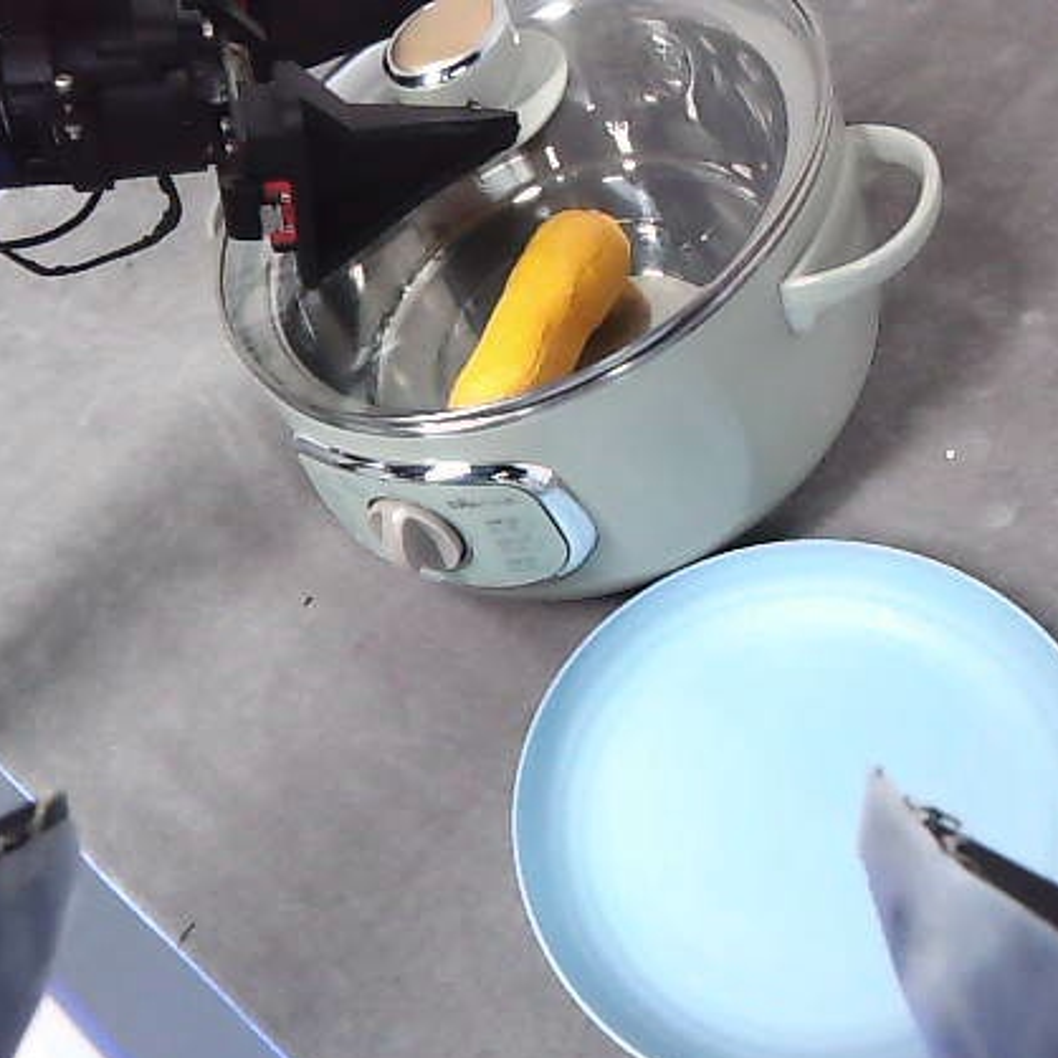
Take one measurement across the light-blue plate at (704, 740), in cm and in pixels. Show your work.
Actual size ~ 20.0 cm
Opposite edges: (608, 1033), (1006, 601)
Apparent size = sqrt((1006 - 608)**2 + (1033 - 601)**2) = 587 px
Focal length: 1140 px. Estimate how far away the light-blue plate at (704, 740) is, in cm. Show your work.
Distance from the camera = focal length * actual size / apparent size = 1140 * 20.0 / 587 = 38.8 cm
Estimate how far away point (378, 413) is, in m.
0.39
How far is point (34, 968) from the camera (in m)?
0.12
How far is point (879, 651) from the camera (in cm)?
41.9
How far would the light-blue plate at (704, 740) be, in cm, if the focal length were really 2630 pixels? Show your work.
Distance from the camera = focal length * actual size / apparent size = 2630 * 20.0 / 587 = 89.6 cm
